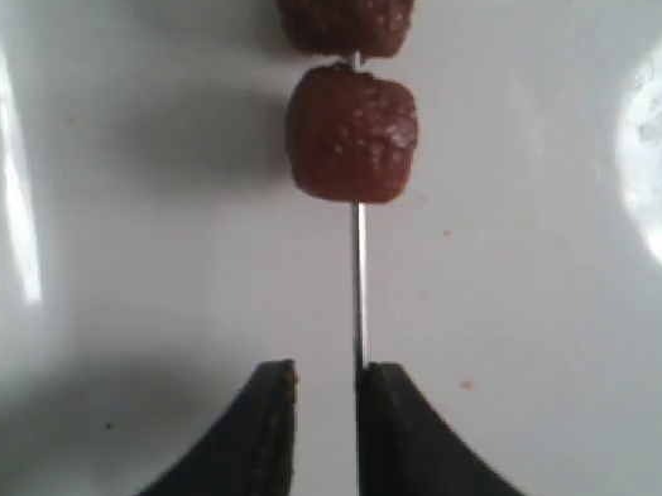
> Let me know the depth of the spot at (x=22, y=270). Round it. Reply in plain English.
Estimated at 12 cm.
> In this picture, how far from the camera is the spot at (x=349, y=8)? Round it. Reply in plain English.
Around 10 cm.
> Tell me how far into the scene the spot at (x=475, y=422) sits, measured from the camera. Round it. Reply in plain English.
Close to 16 cm.
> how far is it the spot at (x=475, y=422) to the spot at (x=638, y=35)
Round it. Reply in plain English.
10 cm or so.
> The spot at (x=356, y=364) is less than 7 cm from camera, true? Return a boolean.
False
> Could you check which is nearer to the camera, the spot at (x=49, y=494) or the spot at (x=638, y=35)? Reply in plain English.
Closer: the spot at (x=49, y=494)
